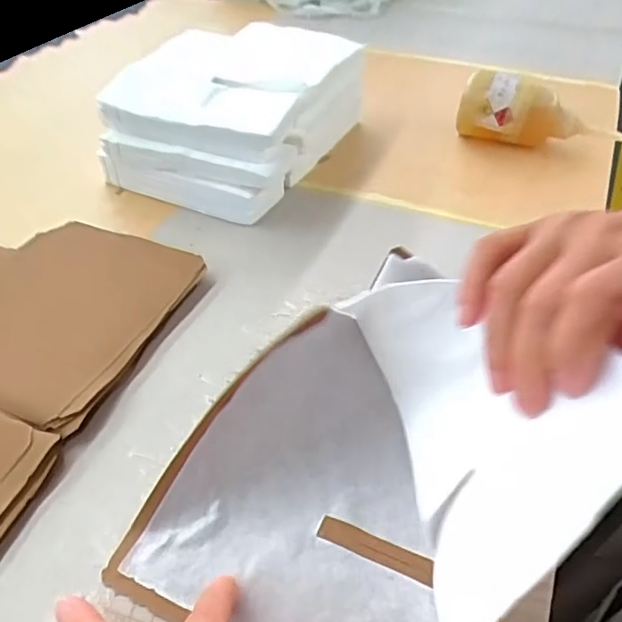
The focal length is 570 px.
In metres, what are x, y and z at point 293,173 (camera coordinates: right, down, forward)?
(-0.017, -0.128, 0.530)

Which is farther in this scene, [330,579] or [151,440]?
[151,440]

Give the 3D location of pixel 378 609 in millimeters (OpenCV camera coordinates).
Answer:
(33, 146, 278)

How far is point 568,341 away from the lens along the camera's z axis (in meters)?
0.223

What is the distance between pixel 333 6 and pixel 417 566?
0.818 metres

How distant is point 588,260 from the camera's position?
0.770ft

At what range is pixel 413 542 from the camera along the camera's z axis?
0.302m

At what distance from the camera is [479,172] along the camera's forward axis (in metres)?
0.576

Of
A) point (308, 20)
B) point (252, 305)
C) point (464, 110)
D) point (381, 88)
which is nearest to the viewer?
point (252, 305)

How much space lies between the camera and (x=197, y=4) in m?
0.953

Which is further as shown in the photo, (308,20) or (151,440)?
(308,20)

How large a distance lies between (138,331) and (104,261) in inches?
3.00

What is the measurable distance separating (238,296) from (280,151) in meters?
0.137

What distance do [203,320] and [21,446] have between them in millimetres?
150

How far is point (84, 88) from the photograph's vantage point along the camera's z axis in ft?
2.108

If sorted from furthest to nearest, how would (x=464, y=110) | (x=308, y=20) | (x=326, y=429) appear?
(x=308, y=20)
(x=464, y=110)
(x=326, y=429)

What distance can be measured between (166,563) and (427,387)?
0.545 feet

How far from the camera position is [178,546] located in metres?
0.303

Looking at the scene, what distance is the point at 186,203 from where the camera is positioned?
525 mm

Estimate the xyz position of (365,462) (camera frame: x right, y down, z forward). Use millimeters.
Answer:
(32, 89, 333)

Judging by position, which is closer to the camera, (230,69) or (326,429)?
(326,429)

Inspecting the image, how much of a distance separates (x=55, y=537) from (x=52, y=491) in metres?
0.030

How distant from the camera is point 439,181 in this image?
54.7 centimetres
